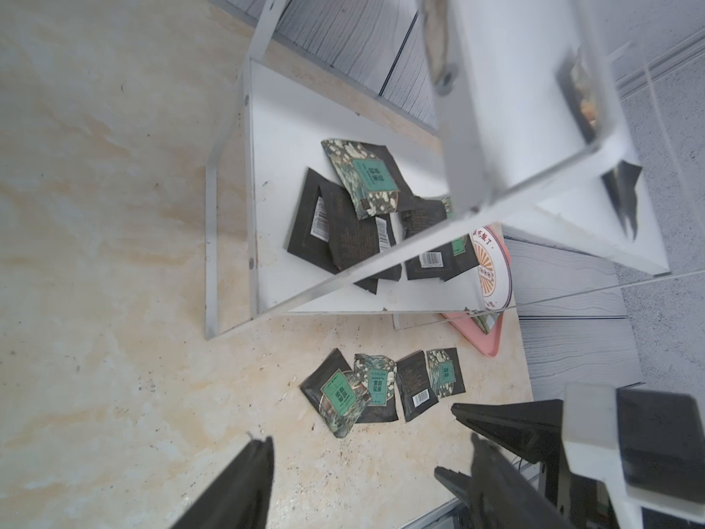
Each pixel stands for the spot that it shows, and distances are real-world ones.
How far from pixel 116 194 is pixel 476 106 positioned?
359 millimetres

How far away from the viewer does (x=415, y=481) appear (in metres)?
0.43

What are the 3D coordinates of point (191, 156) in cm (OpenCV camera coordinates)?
(-19.1, -12.0, 36.7)

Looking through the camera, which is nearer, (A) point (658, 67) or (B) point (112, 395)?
(B) point (112, 395)

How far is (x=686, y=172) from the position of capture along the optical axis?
1.892 feet

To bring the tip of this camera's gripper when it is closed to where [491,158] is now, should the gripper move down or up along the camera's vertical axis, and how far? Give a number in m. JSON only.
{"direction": "up", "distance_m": 0.080}

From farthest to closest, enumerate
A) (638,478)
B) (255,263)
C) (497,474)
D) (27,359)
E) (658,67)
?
(658,67), (27,359), (255,263), (638,478), (497,474)

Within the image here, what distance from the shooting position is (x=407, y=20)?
0.52 m

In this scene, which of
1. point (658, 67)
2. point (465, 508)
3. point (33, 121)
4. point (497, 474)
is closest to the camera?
point (497, 474)

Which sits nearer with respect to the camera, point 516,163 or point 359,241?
point 516,163

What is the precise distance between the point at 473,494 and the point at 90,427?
318 mm

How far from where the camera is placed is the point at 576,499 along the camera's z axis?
155mm

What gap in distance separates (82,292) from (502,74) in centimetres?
35.3

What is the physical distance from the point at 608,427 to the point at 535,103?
0.12m

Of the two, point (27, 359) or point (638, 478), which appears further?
point (27, 359)

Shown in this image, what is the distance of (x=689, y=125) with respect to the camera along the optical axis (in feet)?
1.90

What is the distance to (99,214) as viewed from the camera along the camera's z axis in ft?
0.98

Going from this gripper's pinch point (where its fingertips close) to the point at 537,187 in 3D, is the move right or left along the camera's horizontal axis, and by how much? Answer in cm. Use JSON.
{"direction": "right", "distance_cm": 3.9}

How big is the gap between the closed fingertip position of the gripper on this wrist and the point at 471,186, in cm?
8.1

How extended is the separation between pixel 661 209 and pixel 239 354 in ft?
2.74

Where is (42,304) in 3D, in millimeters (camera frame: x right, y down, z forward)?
(-264, 32, 259)

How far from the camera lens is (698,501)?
3.69 inches

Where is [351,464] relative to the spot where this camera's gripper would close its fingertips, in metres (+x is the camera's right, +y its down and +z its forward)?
(-0.004, 0.193, 0.288)

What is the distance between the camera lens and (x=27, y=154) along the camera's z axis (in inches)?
11.09

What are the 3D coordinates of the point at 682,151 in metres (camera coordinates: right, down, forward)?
(0.660, -0.212, 0.583)

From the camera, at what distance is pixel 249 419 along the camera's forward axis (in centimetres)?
32.5

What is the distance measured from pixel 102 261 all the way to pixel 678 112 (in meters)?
0.99
